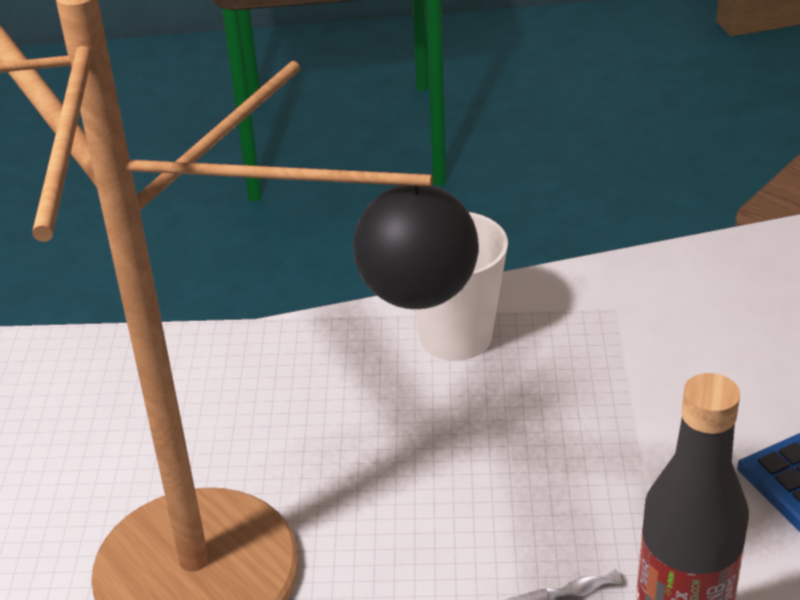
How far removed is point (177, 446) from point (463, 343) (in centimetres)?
30.8

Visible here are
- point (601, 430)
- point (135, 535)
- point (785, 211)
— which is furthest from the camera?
point (785, 211)

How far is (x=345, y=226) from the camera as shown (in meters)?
2.78

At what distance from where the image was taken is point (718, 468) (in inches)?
30.56

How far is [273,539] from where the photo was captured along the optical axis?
38.47 inches

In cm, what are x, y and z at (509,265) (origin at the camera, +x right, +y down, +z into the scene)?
(20.8, -6.5, 265.8)

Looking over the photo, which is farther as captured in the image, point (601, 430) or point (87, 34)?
point (601, 430)

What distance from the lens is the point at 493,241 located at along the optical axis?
1.12 m

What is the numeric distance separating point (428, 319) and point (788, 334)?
296 millimetres

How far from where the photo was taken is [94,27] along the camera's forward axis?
70.0 centimetres

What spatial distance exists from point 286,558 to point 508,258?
69.05 inches

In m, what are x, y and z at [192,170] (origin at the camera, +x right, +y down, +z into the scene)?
(-0.110, -0.069, 0.744)

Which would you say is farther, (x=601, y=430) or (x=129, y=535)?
(x=601, y=430)

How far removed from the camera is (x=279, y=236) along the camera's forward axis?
9.063 ft

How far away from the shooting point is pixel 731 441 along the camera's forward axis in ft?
2.53

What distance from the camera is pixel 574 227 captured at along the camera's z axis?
8.996ft

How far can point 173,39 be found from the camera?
11.178 feet

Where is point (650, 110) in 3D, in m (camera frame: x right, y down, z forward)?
(0.548, -0.414, 3.061)

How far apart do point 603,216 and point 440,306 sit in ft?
5.66

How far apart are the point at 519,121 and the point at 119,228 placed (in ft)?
7.68

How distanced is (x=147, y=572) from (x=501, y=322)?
14.65 inches

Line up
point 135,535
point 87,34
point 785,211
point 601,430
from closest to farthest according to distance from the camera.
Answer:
1. point 87,34
2. point 135,535
3. point 601,430
4. point 785,211
